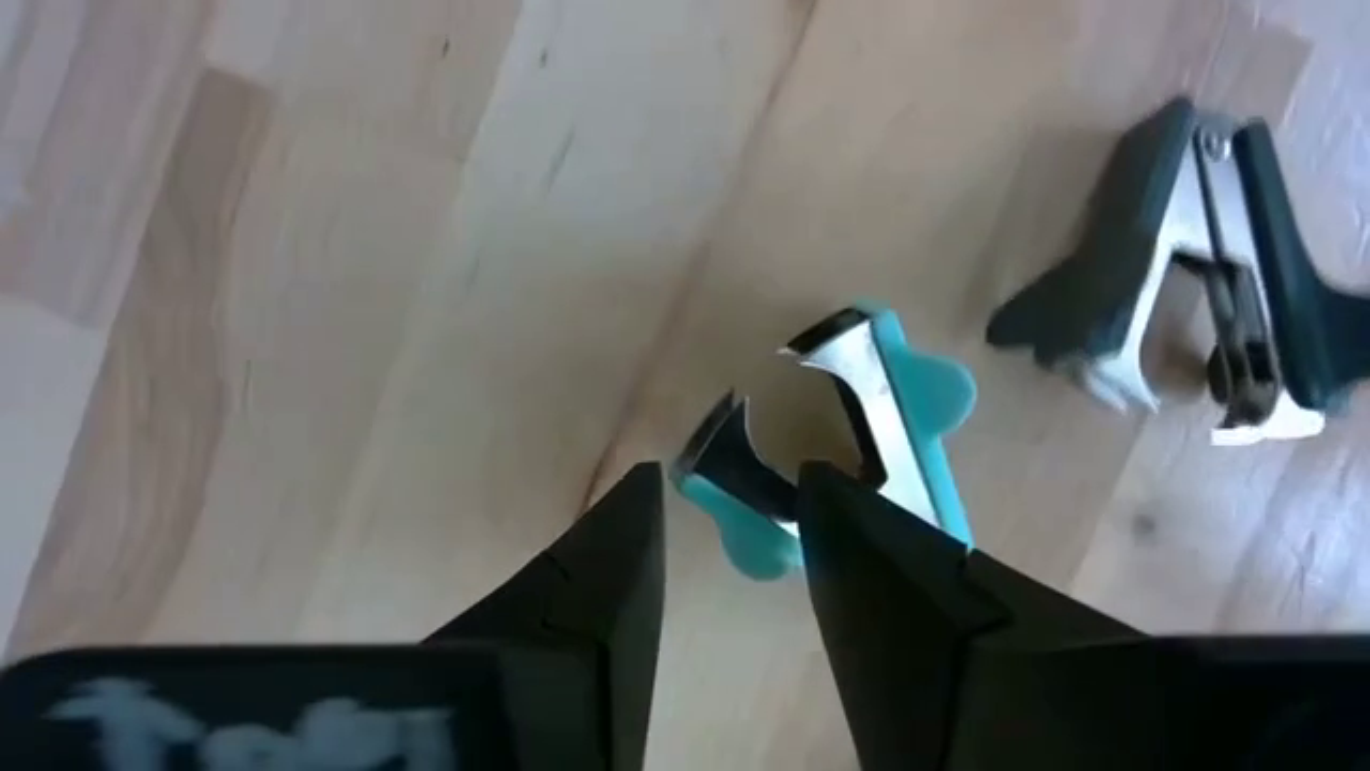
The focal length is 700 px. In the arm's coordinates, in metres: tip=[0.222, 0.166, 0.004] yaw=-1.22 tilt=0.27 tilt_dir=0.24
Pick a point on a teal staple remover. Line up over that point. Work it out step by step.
Teal staple remover: at (906, 388)
Where the gripper would land: (743, 492)
Offset right in the picture ≈ 0.026 m
Offset up in the picture ≈ 0.017 m
Picture right, in the arm's axes = (cos(yaw), sin(yaw)) = (cos(-1.22), sin(-1.22)) = (0.344, -0.939)
Picture up, in the arm's axes = (-sin(yaw), cos(yaw)) = (0.939, 0.344)
Move = offset right * picture right + offset up * picture up = 0.026 * (0.344, -0.939) + 0.017 * (0.939, 0.344) = (0.025, -0.019) m
Target = tip + move = (0.222, 0.166) + (0.025, -0.019) = (0.247, 0.147) m
Length of the move = sqrt(0.025^2 + (-0.019)^2) = 0.031 m
Already lined up (within 0.02 m)? 0.031 >= 0.02, so no
